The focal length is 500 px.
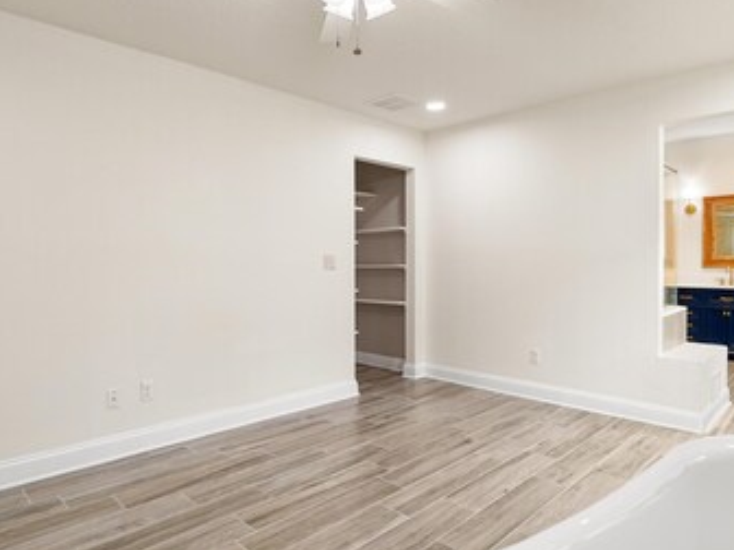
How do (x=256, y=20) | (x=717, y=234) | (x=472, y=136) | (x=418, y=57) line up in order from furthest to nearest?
(x=717, y=234) > (x=472, y=136) > (x=418, y=57) > (x=256, y=20)

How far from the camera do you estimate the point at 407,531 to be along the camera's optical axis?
2.20 meters

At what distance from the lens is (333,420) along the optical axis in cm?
367

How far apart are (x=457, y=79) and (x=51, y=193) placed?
2.66 metres

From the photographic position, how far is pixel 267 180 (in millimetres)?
3688

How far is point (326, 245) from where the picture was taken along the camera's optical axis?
4093 millimetres

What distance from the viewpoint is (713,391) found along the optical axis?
3.56 metres

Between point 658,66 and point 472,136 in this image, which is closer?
point 658,66

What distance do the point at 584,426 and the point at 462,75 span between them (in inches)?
102

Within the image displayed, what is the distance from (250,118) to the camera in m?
3.57

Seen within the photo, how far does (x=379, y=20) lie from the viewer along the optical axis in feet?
8.42

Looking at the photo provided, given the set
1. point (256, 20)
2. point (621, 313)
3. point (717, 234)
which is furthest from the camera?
point (717, 234)

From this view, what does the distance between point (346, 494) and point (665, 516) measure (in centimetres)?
148

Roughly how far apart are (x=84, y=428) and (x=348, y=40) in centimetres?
270

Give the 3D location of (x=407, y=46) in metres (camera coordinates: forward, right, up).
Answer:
(2.90, 0.25, 1.39)

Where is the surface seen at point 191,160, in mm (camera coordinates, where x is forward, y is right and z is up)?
(3288, -1158, 780)

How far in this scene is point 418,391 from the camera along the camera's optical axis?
14.5 ft

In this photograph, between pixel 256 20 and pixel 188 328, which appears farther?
pixel 188 328

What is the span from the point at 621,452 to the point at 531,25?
2.54 meters

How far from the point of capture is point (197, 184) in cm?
332

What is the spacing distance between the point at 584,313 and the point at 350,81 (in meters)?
2.51

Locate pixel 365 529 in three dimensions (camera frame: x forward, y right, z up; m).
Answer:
(2.23, 0.00, -1.08)
